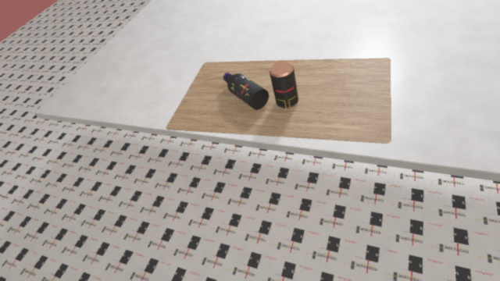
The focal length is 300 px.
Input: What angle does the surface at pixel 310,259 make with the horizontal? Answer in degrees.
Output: 0 deg.
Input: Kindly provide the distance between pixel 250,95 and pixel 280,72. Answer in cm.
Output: 11.4 centimeters.
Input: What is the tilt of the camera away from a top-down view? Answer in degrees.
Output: 43 deg.
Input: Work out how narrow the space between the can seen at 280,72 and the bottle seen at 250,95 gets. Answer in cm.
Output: 1.7 centimeters.
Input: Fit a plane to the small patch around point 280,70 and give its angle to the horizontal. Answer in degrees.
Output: 1 deg.
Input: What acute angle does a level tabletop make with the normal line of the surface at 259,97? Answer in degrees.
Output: 0 deg.
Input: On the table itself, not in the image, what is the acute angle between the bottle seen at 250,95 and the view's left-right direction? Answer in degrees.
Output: 52 deg.
